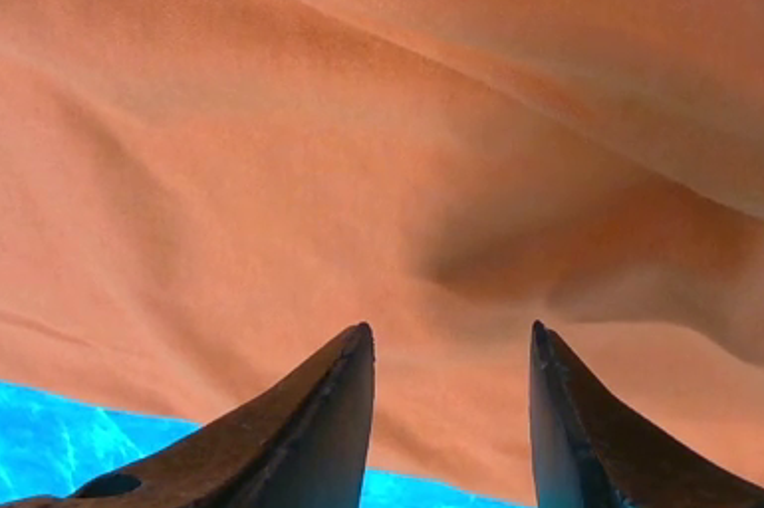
In the left-right direction, the orange cloth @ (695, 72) is displaced from the claw by 3.6 centimeters right.
Along where the gripper points, the separation between its tips and the orange cloth is 0.8 centimeters.
